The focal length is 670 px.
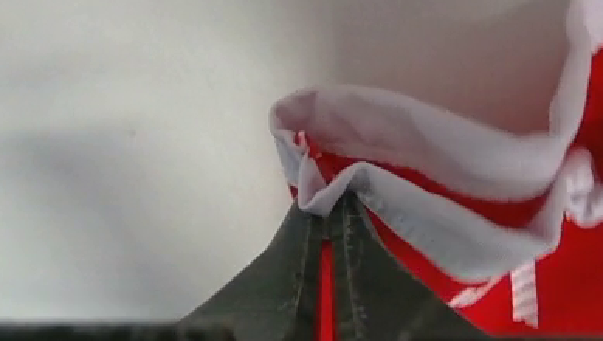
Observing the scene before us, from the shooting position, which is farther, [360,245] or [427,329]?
[360,245]

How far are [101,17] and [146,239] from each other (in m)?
0.084

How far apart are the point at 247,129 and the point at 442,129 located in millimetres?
61

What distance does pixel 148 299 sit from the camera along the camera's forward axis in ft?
0.854

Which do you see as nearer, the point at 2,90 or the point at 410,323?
the point at 410,323

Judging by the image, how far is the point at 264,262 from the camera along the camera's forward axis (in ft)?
0.331

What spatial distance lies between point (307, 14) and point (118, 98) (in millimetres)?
72

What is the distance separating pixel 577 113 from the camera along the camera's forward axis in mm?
143

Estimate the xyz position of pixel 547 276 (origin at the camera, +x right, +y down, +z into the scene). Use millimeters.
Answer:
(64, 27, 172)

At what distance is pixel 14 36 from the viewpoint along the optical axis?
7.98 inches

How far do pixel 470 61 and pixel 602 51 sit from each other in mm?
29

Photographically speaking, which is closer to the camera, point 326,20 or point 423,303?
point 423,303

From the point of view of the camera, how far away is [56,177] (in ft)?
0.777

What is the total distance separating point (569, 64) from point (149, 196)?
14.0 centimetres

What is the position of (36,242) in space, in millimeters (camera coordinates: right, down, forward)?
(-103, 27, 265)

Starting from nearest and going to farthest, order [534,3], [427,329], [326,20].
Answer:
[427,329]
[534,3]
[326,20]

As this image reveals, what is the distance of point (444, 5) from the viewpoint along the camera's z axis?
5.75 inches

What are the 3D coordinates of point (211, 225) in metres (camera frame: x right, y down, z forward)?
(-0.029, 0.017, 0.221)

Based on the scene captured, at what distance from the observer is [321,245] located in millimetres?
108

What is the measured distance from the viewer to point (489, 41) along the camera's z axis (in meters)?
0.147

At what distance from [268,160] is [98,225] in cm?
8.3

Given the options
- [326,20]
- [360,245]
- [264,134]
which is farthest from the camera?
[264,134]

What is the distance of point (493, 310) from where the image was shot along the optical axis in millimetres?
183
